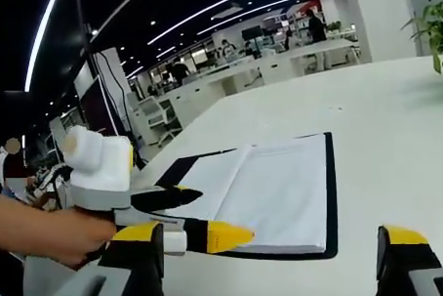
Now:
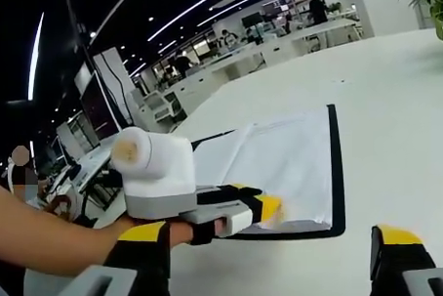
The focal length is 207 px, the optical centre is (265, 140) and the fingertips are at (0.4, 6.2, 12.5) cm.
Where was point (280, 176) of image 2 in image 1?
[278, 200]
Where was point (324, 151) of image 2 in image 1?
[320, 179]
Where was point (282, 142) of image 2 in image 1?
[280, 166]
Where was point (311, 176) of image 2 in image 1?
[307, 201]
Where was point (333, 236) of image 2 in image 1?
[326, 258]
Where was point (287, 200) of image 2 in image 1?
[284, 223]
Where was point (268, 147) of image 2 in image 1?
[268, 170]
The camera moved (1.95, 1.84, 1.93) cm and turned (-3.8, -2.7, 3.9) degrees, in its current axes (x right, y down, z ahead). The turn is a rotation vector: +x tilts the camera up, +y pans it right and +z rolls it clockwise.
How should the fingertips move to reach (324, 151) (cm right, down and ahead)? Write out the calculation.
In image 1: (320, 179)
Lens distortion: too large to triangulate
Depth ≈ 31.1 cm
Right of the camera ≈ 9.1 cm
Down from the camera ≈ 1.8 cm
Offset = (right, down, depth) - fingertips = (9.1, 1.8, 31.1) - (0.4, 6.2, 12.5) = (8.7, -4.4, 18.6) cm
Between the fingers? no
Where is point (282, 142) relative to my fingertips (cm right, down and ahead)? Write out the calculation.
In image 1: (280, 166)
Lens distortion: small
Without the rotation = (280, 166) rotated by (3.8, 2.7, -3.9) degrees = (291, 151)
Parallax in x = 291 - 282 = 9 px, too small to triangulate
Depth ≈ 38.3 cm
Right of the camera = (x - centre x) · depth / focal length = (282 - 265) · 38.3 / 207 = 3.1 cm
Down from the camera = (y - centre y) · depth / focal length = (142 - 140) · 38.3 / 207 = 0.4 cm
Offset = (right, down, depth) - fingertips = (3.1, 0.4, 38.3) - (0.4, 6.2, 12.5) = (2.7, -5.8, 25.8) cm
Between the fingers? no
